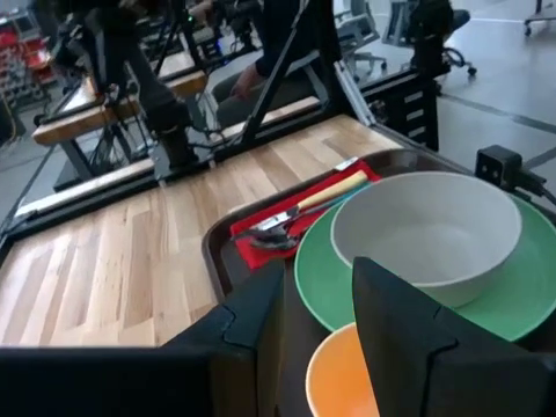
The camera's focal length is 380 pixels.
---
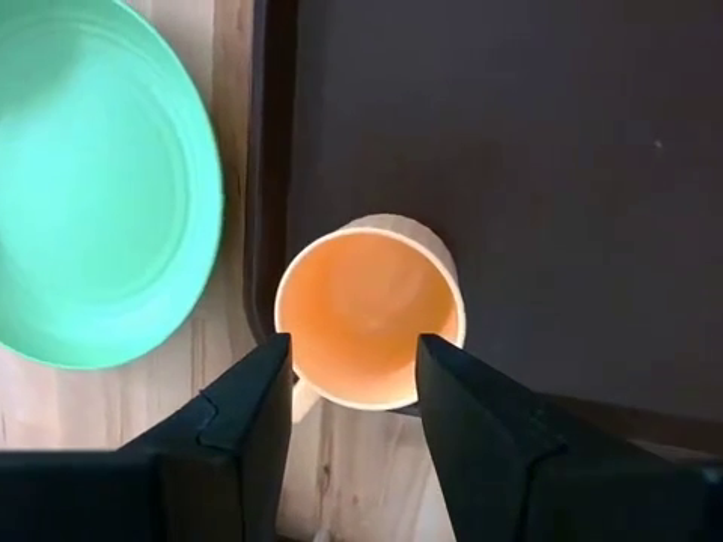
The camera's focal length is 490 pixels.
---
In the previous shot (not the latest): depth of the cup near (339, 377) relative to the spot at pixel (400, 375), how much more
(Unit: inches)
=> 7.5 inches
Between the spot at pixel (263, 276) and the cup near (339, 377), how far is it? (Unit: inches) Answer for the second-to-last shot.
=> 8.0 inches
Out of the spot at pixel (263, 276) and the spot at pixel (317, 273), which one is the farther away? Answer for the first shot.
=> the spot at pixel (317, 273)
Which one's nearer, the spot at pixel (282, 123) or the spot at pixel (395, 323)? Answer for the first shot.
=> the spot at pixel (395, 323)
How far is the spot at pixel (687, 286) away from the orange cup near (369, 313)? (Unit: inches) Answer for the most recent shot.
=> 7.0 inches
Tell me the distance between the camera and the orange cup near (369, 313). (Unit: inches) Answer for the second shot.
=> 12.2 inches
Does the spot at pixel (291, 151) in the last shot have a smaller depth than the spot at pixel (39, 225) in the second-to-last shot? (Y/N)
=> Y
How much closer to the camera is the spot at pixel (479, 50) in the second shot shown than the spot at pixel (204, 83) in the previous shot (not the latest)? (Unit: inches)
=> 55.6 inches
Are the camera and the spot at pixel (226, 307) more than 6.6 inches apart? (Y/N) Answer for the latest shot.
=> Y
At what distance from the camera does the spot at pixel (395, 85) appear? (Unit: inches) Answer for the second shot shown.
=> 11.3 inches
